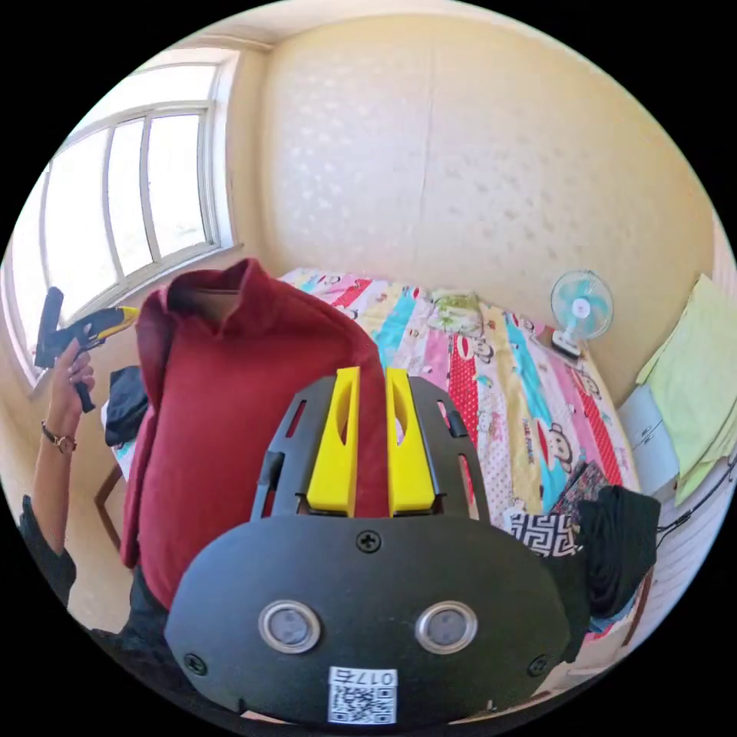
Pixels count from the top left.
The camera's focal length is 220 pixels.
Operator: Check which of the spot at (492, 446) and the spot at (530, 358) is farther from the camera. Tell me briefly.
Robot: The spot at (530, 358) sits farther back.
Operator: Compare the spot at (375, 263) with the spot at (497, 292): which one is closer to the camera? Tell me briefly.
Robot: The nearer one is the spot at (497, 292).
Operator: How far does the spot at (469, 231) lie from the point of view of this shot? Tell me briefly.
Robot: It's roughly 101.7 cm from the lens.
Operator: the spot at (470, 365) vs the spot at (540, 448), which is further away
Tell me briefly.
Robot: The spot at (470, 365) sits farther back.
